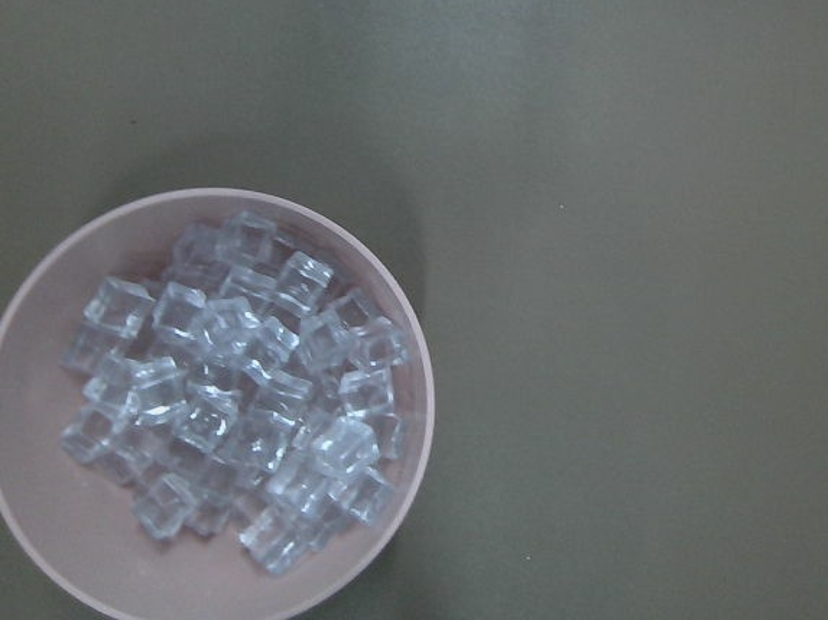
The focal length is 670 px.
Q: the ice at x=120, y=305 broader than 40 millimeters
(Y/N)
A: N
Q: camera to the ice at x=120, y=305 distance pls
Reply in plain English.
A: Seen from the camera, the ice at x=120, y=305 lies at a depth of 33.2 centimeters.
